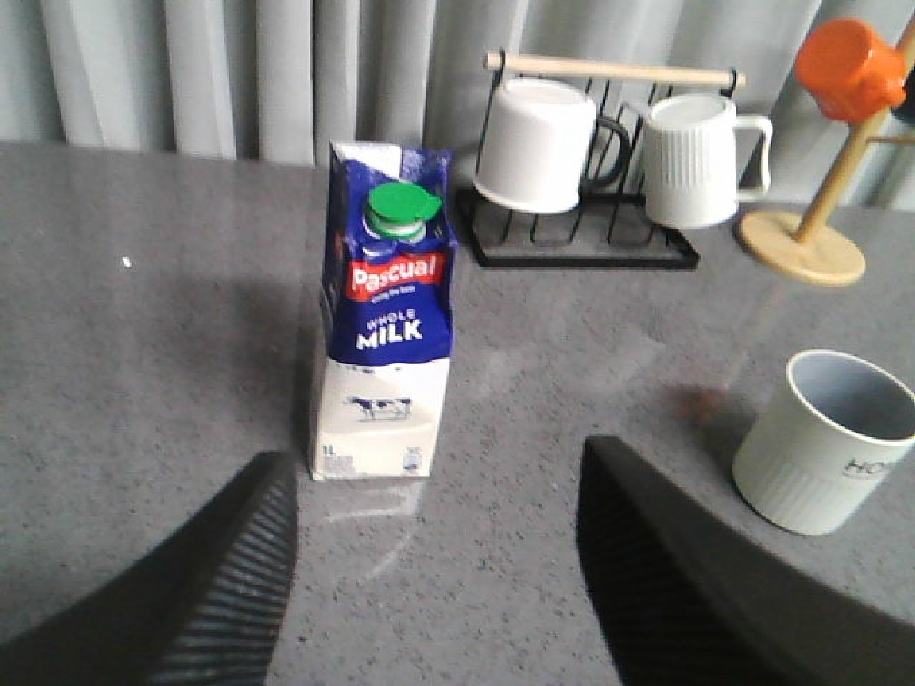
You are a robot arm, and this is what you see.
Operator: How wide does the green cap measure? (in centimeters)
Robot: Approx. 3.2 centimetres.
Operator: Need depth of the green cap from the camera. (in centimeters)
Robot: Approx. 34.1 centimetres.
